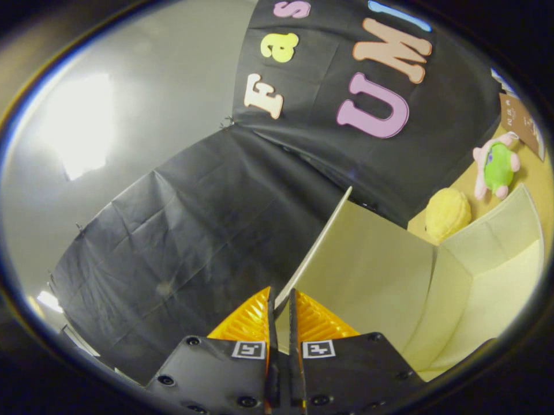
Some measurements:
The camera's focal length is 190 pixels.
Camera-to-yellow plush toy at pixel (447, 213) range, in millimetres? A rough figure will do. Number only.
362

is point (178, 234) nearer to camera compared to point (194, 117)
Yes.

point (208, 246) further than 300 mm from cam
Yes.

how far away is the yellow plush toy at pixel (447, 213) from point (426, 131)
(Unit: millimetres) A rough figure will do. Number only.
468

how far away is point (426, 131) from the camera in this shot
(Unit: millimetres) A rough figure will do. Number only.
554

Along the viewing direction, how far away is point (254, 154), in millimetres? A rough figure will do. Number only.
1056

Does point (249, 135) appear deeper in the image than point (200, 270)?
Yes.

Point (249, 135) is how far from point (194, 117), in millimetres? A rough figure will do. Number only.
429

